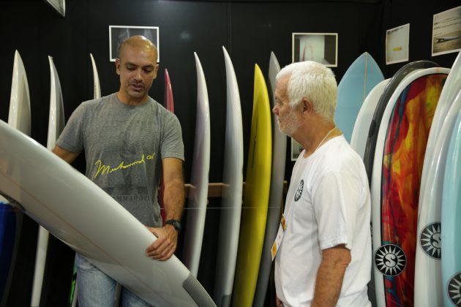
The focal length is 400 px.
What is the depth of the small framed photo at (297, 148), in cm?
205.1
